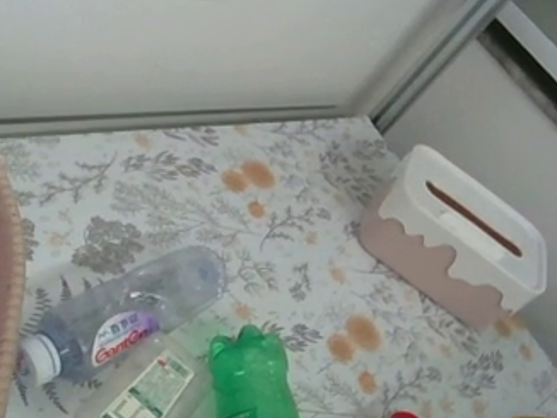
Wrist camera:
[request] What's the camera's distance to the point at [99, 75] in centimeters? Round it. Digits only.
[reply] 66
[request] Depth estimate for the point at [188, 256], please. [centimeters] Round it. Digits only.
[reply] 58
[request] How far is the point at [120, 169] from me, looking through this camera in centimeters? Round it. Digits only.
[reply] 63
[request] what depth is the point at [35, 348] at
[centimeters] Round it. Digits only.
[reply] 42
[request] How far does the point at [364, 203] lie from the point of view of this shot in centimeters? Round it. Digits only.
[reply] 81
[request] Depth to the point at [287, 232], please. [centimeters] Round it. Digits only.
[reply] 70
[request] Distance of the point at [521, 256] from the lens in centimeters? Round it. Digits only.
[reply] 75
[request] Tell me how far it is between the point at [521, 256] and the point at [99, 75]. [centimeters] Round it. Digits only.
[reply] 49
